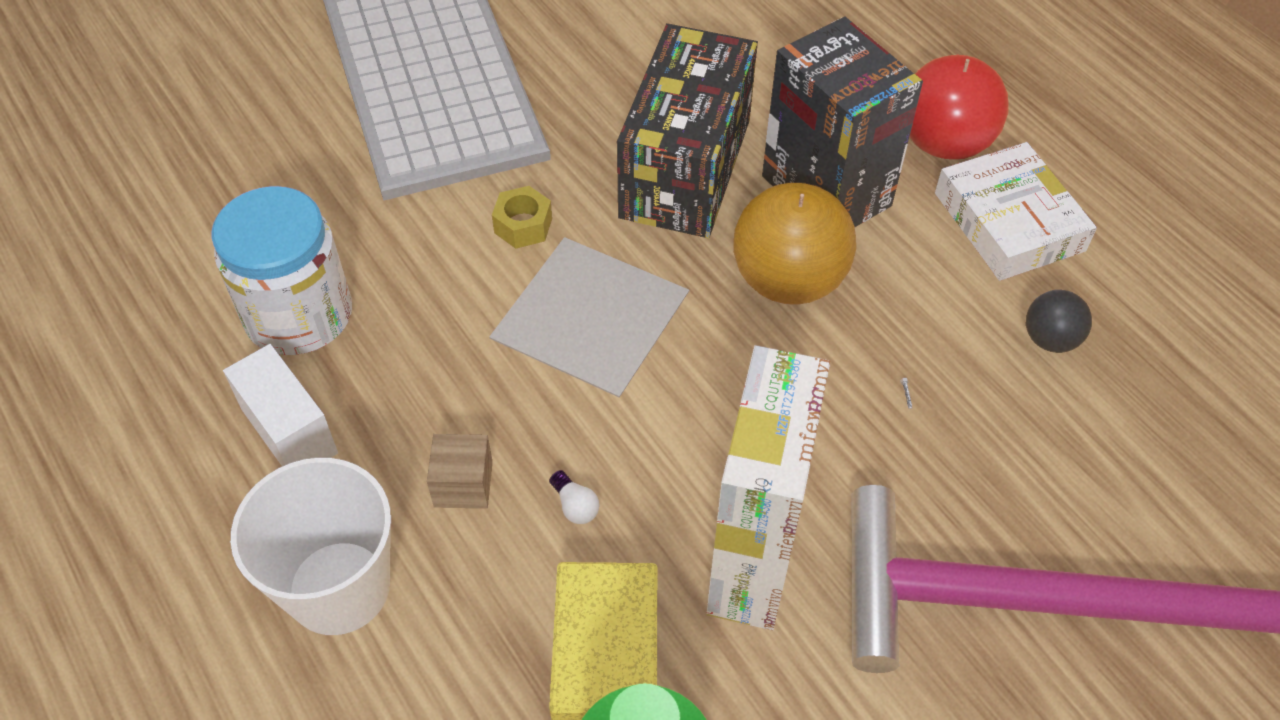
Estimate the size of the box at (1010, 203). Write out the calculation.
True size ≈ 9.5 cm
Edge pixels: (977, 158), (1053, 261)
Size in the image = √((1053 - 977)² + (261 - 158)²) = 128 px
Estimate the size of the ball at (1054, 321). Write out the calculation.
True size ≈ 4.1 cm
Edge pixels: (1026, 321), (1091, 321)
Size in the image = 1091 - 1026 = 65 px
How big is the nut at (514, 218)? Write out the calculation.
True size ≈ 4.3 cm
Edge pixels: (493, 224), (551, 210)
Size in the image = √((551 - 493)² + (224 - 210)²) = 60 px
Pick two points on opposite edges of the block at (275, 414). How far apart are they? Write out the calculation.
True size ≈ 3.7 cm
Edge pixels: (256, 428), (306, 393)
Size in the image = √((306 - 256)² + (428 - 393)²) = 61 px
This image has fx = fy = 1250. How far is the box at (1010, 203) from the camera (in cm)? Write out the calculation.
Distance = focal length × true size / size in the image = 1250 × 9.5 / 128 = 92.8 cm
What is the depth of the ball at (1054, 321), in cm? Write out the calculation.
Distance = focal length × true size / size in the image = 1250 × 4.1 / 65 = 78.8 cm
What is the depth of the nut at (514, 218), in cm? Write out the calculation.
Distance = focal length × true size / size in the image = 1250 × 4.3 / 60 = 89.6 cm
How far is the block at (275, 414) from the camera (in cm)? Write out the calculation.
Distance = focal length × true size / size in the image = 1250 × 3.7 / 61 = 75.8 cm
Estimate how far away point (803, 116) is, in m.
0.862
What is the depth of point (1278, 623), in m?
0.725
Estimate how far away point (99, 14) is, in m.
1.056
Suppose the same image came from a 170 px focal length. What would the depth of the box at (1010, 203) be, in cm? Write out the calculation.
Distance = focal length × true size / size in the image = 170 × 9.5 / 128 = 12.6 cm
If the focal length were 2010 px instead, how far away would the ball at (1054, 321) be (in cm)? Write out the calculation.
Distance = focal length × true size / size in the image = 2010 × 4.1 / 65 = 126.8 cm
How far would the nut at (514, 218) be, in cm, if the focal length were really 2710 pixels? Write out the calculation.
Distance = focal length × true size / size in the image = 2710 × 4.3 / 60 = 194.2 cm
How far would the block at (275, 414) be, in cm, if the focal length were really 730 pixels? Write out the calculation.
Distance = focal length × true size / size in the image = 730 × 3.7 / 61 = 44.3 cm
